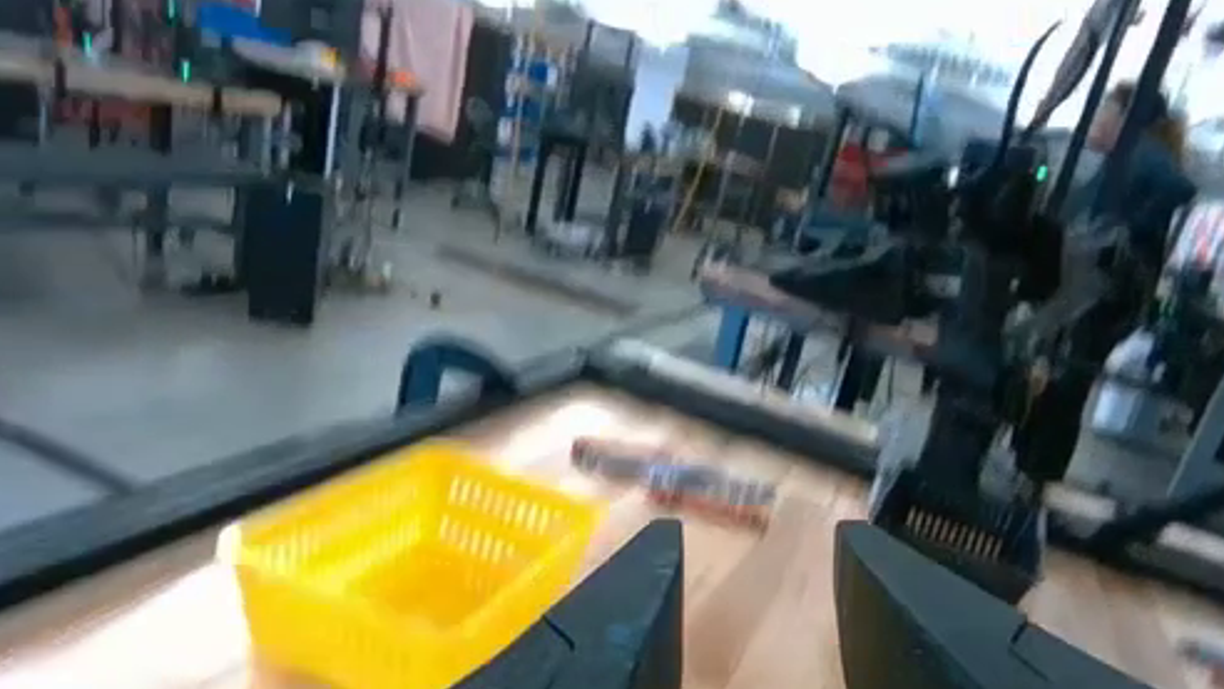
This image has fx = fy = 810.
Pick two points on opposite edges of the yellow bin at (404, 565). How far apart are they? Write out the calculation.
Real size: about 16.6 cm
Edges: (258, 646), (582, 501)
Size in the image = sqrt((582 - 258)^2 + (646 - 501)^2) = 355 px
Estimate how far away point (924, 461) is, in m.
0.68
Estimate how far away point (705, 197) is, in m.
5.28
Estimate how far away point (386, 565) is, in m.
0.42
